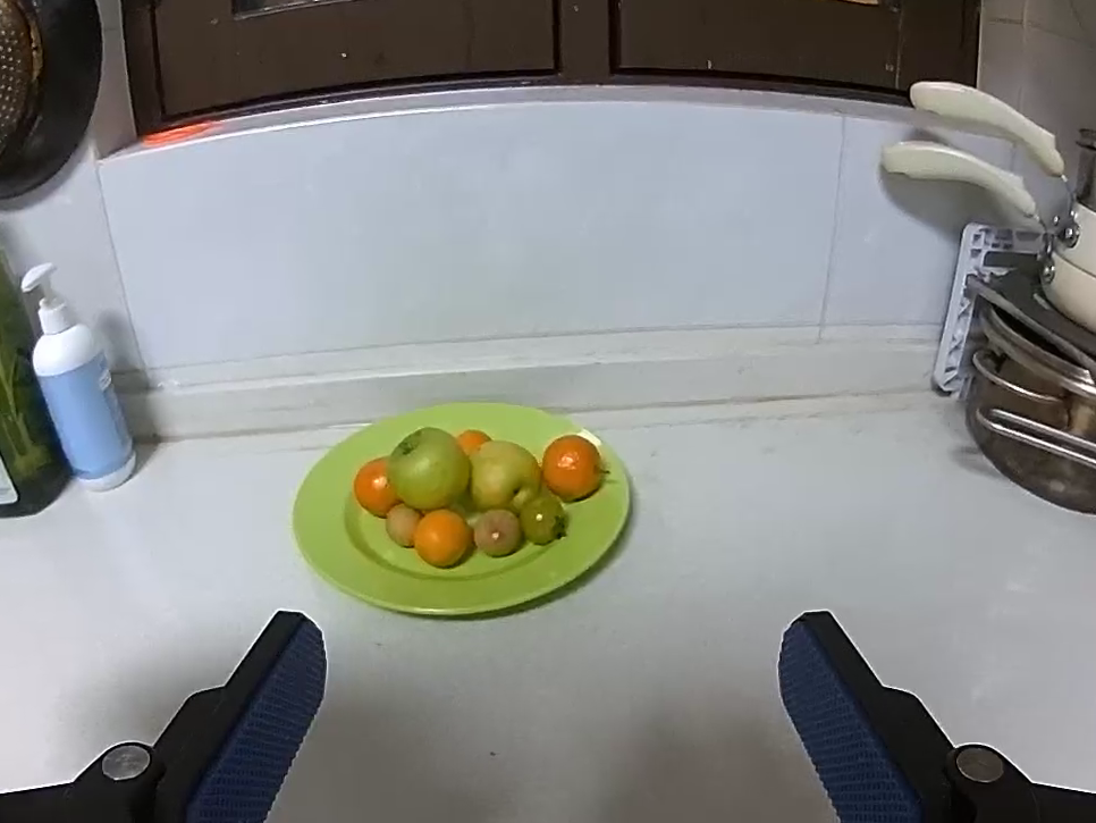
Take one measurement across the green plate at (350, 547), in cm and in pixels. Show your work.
True span: about 22.2 cm
Edges: (293, 509), (629, 509)
Apparent span = 629 - 293 = 336 px
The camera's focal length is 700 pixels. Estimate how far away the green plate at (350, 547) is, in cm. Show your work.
Depth = focal length * true span / apparent span = 700 * 22.2 / 336 = 46.2 cm
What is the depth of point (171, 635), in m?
0.368
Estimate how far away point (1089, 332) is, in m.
0.404
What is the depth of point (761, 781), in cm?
28.9
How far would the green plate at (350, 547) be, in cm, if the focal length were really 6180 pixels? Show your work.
Depth = focal length * true span / apparent span = 6180 * 22.2 / 336 = 408.3 cm
